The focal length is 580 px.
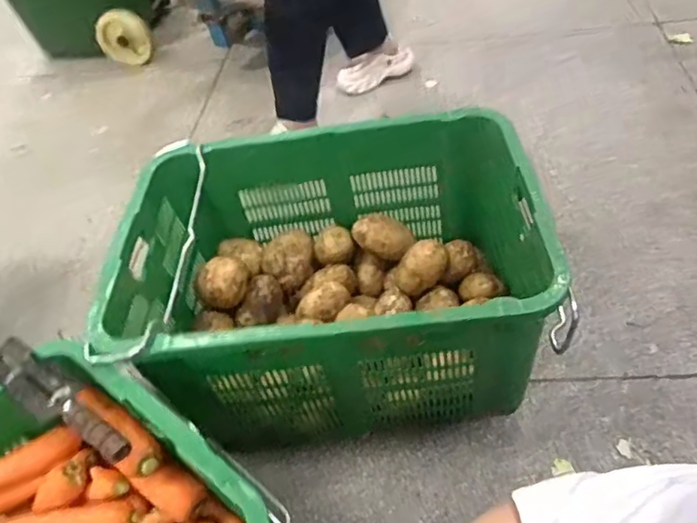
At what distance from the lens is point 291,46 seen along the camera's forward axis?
145.1 centimetres

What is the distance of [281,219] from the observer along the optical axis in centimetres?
126.5

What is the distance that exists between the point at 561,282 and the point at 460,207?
469mm

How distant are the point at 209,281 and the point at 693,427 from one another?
2.938 feet

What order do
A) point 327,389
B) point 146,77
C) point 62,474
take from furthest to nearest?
point 146,77
point 327,389
point 62,474

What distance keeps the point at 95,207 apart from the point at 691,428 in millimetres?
1580

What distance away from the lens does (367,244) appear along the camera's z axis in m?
1.196

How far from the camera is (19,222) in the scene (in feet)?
5.669

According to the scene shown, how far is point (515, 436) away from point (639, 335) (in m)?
0.349

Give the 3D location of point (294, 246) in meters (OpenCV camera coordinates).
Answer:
(-0.107, -0.031, 1.195)

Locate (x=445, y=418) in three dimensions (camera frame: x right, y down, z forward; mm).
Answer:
(177, 284, 1052)

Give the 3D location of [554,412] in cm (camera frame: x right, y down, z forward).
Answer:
(37.9, 27.8, 104.8)

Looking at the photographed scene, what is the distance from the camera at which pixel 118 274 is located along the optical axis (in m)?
0.932

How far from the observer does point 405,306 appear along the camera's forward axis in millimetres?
1122

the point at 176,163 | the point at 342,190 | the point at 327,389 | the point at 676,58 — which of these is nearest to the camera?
the point at 327,389

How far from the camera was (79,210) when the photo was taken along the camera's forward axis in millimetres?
1738

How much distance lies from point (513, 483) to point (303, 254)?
575mm

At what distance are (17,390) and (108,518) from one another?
211 mm

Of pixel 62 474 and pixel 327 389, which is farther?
pixel 327 389

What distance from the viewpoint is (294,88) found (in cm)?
151.2

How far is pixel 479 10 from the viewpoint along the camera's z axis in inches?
86.05

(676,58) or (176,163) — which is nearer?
(176,163)

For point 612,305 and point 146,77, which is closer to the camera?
point 612,305
